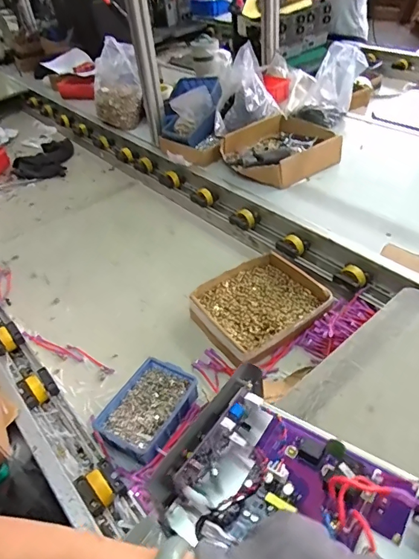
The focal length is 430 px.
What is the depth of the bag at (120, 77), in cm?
138.5
